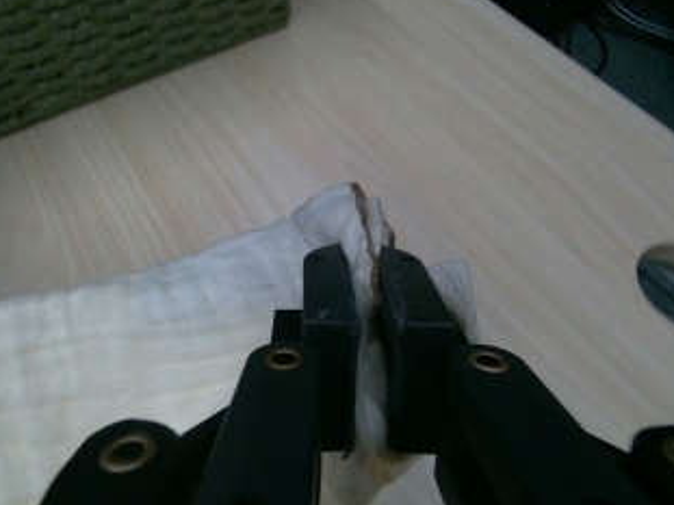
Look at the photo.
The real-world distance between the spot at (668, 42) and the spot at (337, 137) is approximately 156.2 cm.
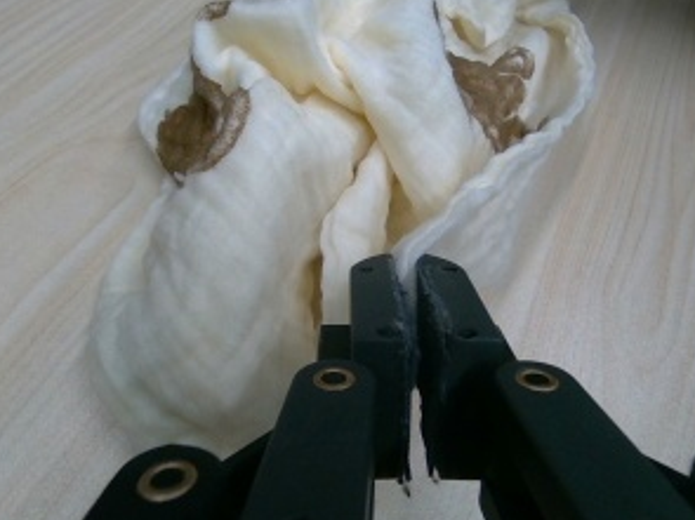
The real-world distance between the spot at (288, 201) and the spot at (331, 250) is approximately 1.4 cm.
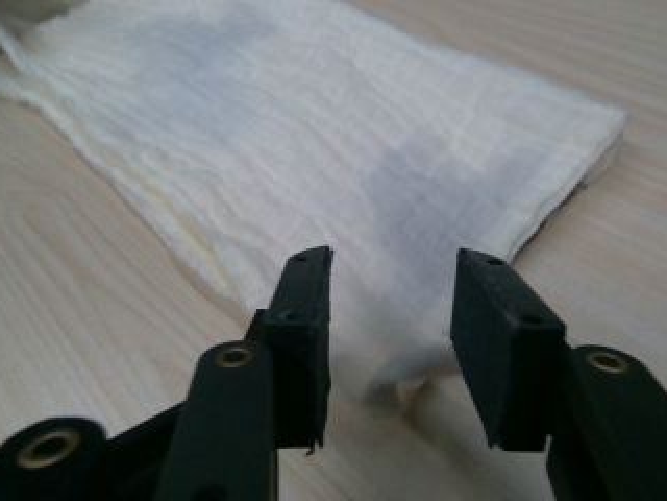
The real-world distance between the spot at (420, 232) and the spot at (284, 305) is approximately 9.2 cm.
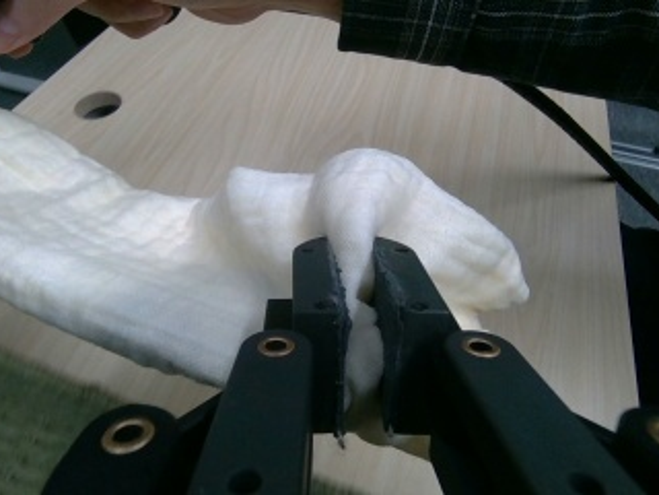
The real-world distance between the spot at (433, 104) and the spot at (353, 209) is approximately 41.0 cm.
